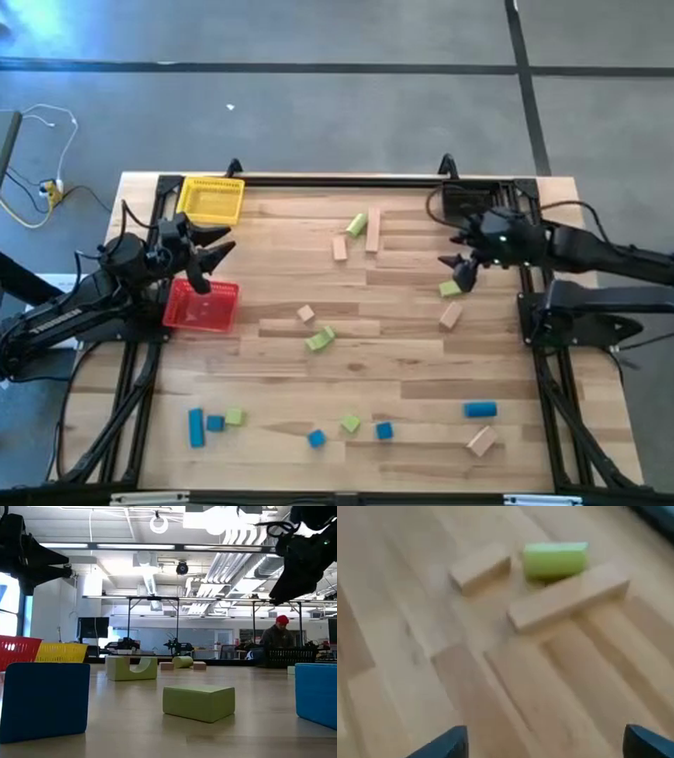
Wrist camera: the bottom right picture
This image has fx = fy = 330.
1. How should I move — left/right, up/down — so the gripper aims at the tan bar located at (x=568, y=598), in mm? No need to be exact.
36 mm to the right; 21 mm up
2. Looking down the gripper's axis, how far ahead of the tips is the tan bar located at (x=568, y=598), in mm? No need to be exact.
around 220 mm
